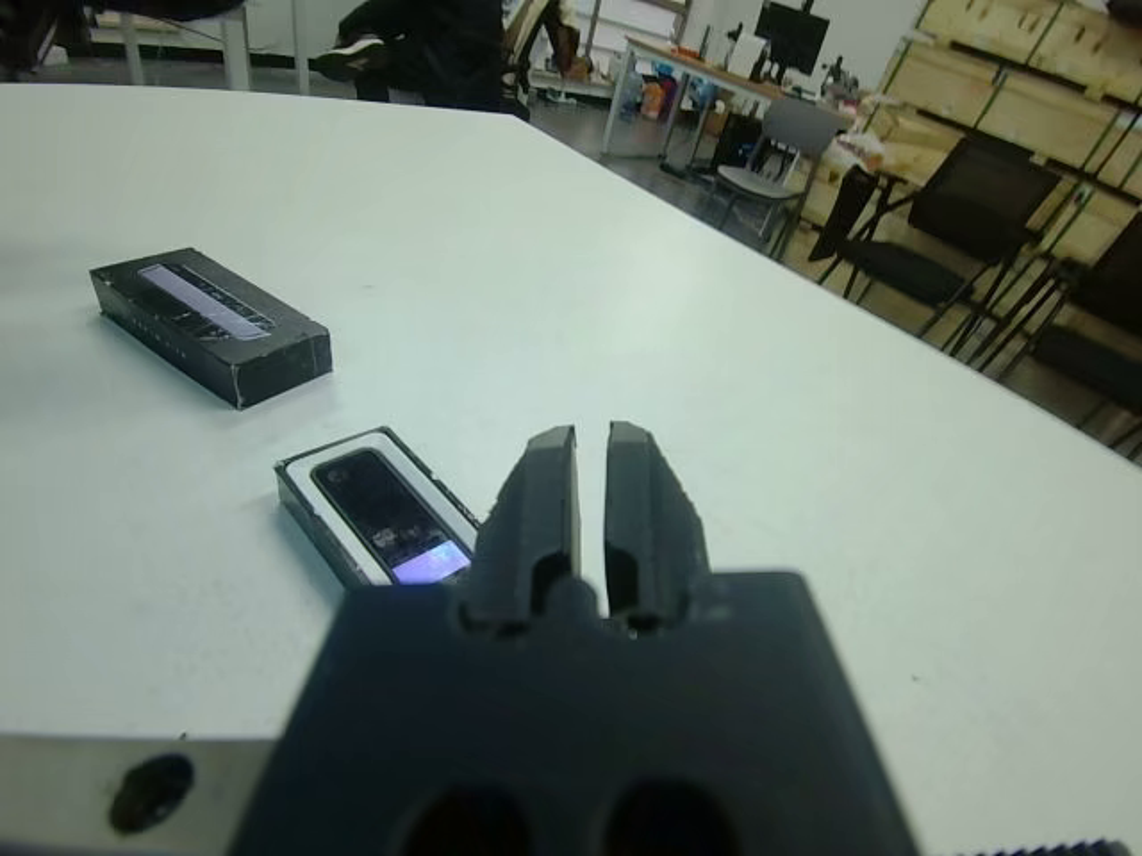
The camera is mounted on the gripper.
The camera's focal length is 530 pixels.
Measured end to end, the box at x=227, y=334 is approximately 115mm.
